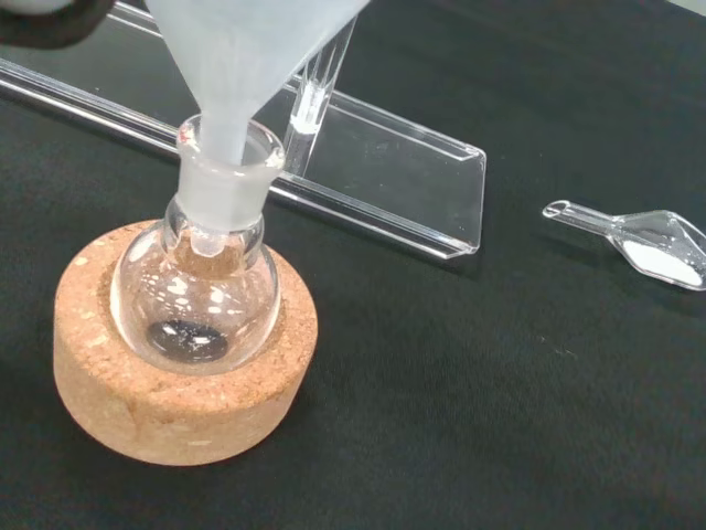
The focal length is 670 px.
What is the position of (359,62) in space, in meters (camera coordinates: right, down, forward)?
(0.002, -0.130, 0.431)

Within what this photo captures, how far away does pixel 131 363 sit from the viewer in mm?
184

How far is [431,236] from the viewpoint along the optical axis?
0.313 metres

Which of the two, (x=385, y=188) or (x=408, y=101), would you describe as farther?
(x=408, y=101)

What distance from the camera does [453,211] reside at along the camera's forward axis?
13.04 inches

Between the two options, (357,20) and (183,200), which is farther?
(357,20)

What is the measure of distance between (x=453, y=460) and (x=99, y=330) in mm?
125

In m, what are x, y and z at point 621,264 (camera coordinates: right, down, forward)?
(0.142, -0.001, 0.363)

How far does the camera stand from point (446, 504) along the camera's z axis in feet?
0.726

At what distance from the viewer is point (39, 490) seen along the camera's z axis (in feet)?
0.598

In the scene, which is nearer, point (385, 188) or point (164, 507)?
point (164, 507)

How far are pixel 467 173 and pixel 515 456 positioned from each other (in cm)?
16.8

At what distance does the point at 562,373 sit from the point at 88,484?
0.617 feet

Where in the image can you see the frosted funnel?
[237,66]

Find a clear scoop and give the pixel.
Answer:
(645, 236)

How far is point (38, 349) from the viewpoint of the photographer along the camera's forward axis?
0.212 m

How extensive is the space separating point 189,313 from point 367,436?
7.9 cm

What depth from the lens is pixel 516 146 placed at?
42.2 cm

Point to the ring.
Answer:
(182,425)

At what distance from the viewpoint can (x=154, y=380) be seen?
183mm

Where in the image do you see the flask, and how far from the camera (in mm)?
[200,299], 189 mm
